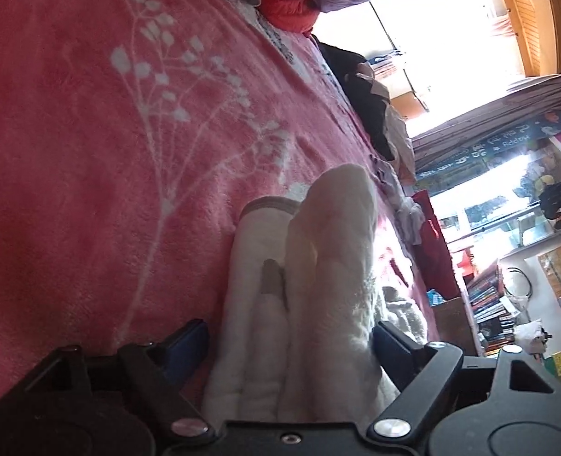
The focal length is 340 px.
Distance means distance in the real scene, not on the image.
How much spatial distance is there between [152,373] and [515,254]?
2384 mm

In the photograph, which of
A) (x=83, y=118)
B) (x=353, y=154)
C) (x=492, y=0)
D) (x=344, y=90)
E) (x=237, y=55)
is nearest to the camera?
(x=83, y=118)

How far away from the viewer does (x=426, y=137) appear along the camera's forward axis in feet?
7.439

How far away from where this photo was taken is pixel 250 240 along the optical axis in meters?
0.160

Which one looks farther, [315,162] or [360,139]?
[360,139]

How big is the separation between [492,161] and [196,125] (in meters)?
2.456

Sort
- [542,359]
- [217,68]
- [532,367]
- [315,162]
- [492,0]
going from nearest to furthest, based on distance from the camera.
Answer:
1. [532,367]
2. [217,68]
3. [315,162]
4. [542,359]
5. [492,0]

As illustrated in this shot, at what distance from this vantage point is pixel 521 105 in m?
1.981

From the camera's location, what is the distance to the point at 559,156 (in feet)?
5.782

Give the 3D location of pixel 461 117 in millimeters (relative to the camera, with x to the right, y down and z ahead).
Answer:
(1298, -815, 2139)

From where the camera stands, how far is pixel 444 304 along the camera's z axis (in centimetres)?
148.8

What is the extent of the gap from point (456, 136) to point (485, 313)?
1.301 metres

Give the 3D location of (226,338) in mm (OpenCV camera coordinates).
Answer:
(-21, 43, 128)

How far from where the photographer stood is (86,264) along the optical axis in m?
0.105

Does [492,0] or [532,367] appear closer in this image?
[532,367]

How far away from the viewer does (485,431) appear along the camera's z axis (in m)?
0.049

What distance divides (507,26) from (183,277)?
4.179 metres

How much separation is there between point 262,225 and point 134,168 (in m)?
0.066

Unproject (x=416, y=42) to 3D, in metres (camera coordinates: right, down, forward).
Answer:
(1.406, -1.984, 3.033)

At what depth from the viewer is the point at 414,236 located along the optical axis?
912 millimetres

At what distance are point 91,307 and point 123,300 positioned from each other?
0.015 m

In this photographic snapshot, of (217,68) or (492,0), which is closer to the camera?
(217,68)

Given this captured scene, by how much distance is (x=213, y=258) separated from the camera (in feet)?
0.560
